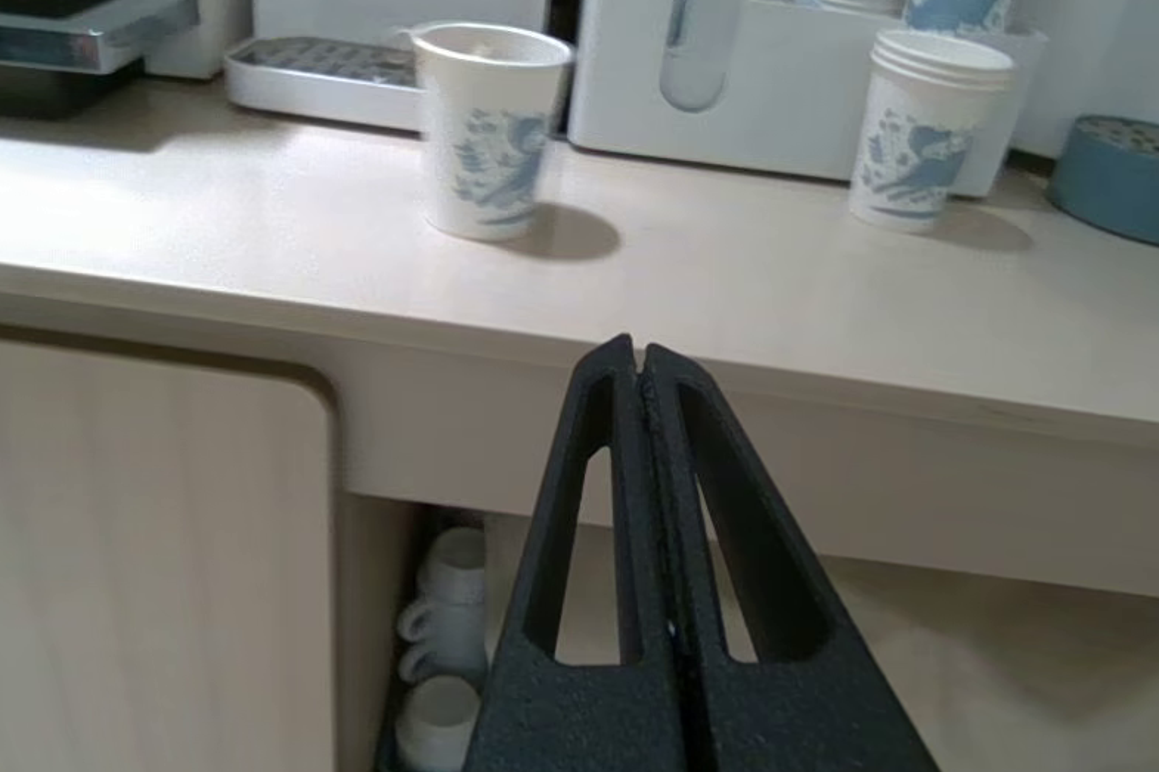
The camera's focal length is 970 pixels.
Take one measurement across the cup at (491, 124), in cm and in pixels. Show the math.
True size: about 10.7 cm
Endpoints: (491, 25), (491, 239)
Size in pixels = 239 - 25 = 214 px
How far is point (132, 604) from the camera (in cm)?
50.1
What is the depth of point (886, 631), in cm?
68.7
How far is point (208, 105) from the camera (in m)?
0.598
